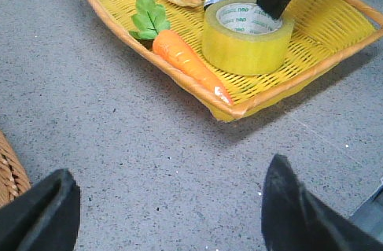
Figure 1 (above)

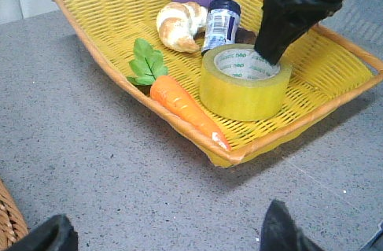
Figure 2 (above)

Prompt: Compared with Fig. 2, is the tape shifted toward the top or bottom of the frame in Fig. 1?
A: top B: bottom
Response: A: top

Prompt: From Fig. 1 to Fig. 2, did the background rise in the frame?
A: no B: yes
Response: A: no

